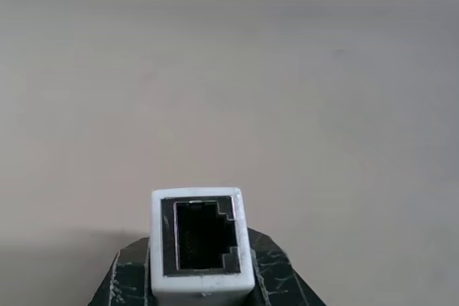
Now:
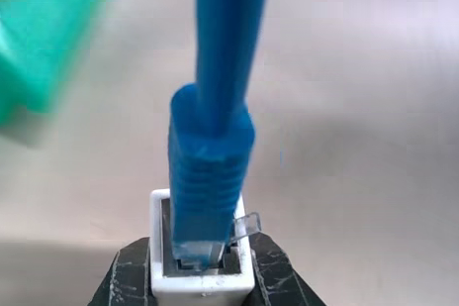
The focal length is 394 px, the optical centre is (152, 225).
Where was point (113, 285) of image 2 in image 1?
on the gripper
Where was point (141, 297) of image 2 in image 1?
on the gripper
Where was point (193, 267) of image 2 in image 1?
moved
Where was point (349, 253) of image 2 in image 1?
out of view
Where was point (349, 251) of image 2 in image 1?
out of view
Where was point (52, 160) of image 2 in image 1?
out of view
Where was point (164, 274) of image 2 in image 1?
moved
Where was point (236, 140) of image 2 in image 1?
moved
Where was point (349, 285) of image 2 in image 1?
out of view
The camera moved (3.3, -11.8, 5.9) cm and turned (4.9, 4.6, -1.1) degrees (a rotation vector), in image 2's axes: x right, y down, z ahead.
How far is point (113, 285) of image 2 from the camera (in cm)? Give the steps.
Same point in image 1: it moves with the camera, so can't triangulate
Depth by eye ~ 7.3 cm
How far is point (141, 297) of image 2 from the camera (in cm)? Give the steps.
Same point in image 1: it moves with the camera, so can't triangulate
Depth by eye ~ 7.0 cm
